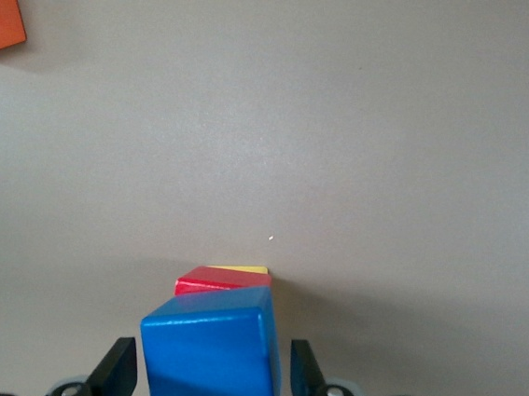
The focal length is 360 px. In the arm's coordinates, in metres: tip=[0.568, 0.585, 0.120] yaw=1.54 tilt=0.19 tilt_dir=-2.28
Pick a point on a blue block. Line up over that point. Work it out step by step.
Blue block: at (210, 342)
Where the gripper would land: (216, 356)
Offset right in the image ~ 0.002 m
Offset up in the image ~ 0.013 m
Image right, in the arm's axes = (cos(yaw), sin(yaw)) = (cos(1.54), sin(1.54)) = (0.031, 1.000)
Image up, in the arm's axes = (-sin(yaw), cos(yaw)) = (-1.000, 0.031)
Move = offset right * image right + offset up * image up = 0.002 * (0.031, 1.000) + 0.013 * (-1.000, 0.031) = (-0.013, 0.002) m
Goal = tip + move = (0.568, 0.585) + (-0.013, 0.002) = (0.555, 0.587) m
Distance to move = sqrt((-0.013)**2 + 0.002**2) = 0.013 m
Lined up already (within 0.02 m)? 0.013 < 0.02, so yes
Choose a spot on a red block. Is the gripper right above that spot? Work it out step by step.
Red block: at (203, 279)
Where the gripper would land: (216, 356)
Offset right in the image ~ -0.017 m
Offset up in the image ~ 0.028 m
Image right, in the arm's axes = (cos(yaw), sin(yaw)) = (cos(1.54), sin(1.54)) = (0.031, 1.000)
Image up, in the arm's axes = (-sin(yaw), cos(yaw)) = (-1.000, 0.031)
Move = offset right * image right + offset up * image up = -0.017 * (0.031, 1.000) + 0.028 * (-1.000, 0.031) = (-0.029, -0.016) m
Goal = tip + move = (0.568, 0.585) + (-0.029, -0.016) = (0.539, 0.569) m
Distance to move = sqrt((-0.029)**2 + (-0.016)**2) = 0.033 m
Lined up (within 0.02 m)? 0.033 >= 0.02, so no
